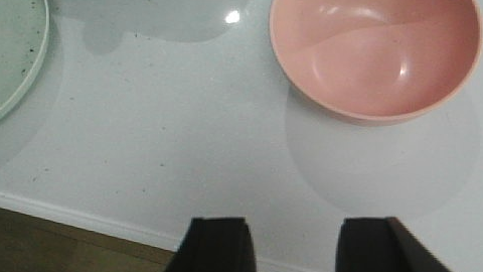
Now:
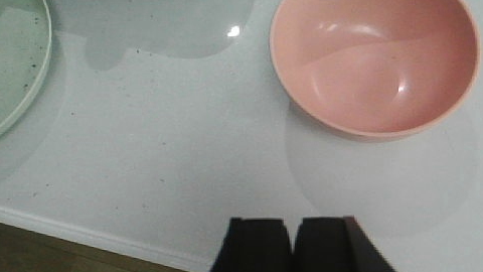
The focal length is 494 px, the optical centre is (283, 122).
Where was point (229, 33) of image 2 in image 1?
[228, 17]
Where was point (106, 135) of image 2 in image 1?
[105, 120]
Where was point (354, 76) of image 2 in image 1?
[355, 59]
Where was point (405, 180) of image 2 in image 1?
[405, 165]
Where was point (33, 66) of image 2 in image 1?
[31, 51]
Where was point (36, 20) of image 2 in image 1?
[33, 4]
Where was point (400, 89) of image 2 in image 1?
[402, 72]
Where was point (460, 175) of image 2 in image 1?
[461, 159]
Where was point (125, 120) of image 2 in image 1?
[124, 105]
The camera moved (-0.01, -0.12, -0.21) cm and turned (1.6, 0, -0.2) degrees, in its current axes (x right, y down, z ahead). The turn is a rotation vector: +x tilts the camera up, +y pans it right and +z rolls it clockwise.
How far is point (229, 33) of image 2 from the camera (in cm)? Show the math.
In image 1: (228, 17)
Lens distortion: small
Corrected for the turn = (228, 17) rotated by (-1.6, 0, 0.2) degrees = (229, 31)
Disparity in y = 31 - 33 = -2 px, too small to triangulate
Estimated depth ~ 39.0 cm
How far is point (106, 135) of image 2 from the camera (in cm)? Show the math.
In image 1: (105, 120)
Lens distortion: small
Corrected for the turn = (105, 120) rotated by (-1.6, 0, 0.2) degrees = (105, 133)
Disparity in y = 133 - 135 = -2 px, too small to triangulate
Estimated depth ~ 35.5 cm
